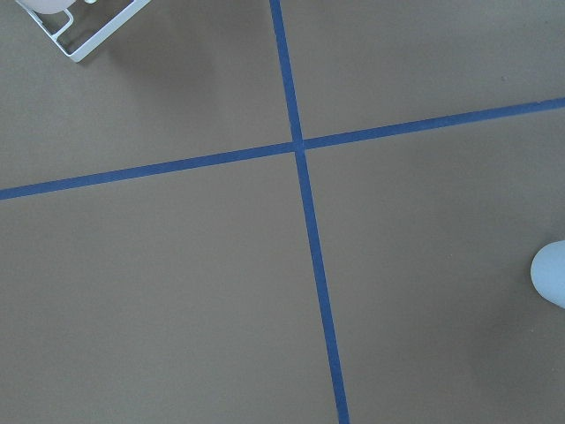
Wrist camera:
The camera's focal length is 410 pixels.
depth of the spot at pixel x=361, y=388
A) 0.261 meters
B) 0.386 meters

B

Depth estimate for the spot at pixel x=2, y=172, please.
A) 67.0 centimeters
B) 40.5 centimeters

B

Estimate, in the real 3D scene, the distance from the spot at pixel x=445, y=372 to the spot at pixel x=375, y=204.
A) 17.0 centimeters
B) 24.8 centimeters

A

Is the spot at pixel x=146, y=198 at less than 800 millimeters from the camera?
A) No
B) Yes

B

